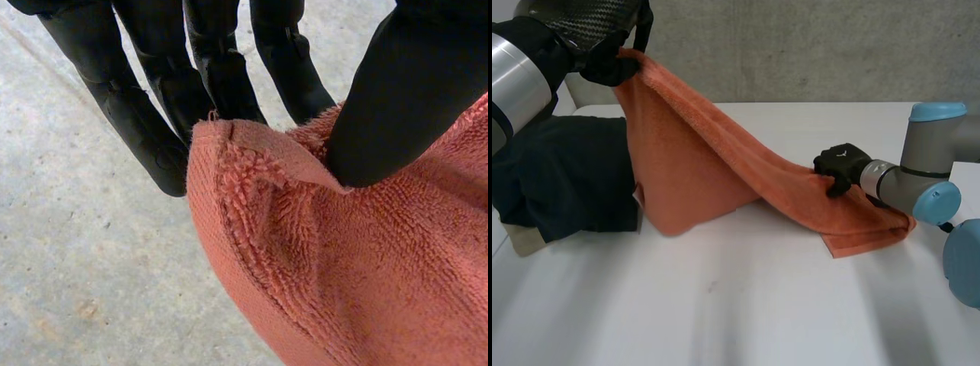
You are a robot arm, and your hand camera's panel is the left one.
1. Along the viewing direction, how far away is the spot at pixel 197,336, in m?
Around 0.610 m
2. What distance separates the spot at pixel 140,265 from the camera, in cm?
Around 61.0 cm
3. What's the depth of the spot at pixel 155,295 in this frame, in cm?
Around 60.6 cm
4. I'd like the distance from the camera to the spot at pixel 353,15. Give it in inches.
Around 34.1 in
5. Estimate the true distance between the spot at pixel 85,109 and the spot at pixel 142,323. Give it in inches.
Around 14.7 in
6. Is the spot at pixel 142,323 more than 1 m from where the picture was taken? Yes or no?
No
